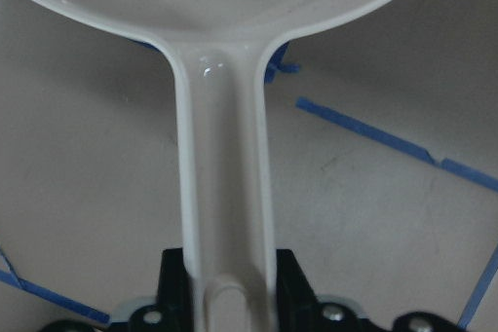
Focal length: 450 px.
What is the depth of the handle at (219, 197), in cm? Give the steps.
Actual span ≈ 2.8 cm
Opposite edges: (181, 200), (270, 195)
Span in pixels = √((270 − 181)² + (200 − 195)²) = 89 px
Depth = focal length × actual span / span in pixels = 450 × 2.8 / 89 = 14.2 cm
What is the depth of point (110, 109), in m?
0.374
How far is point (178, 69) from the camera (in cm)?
14.7
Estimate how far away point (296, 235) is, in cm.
37.8
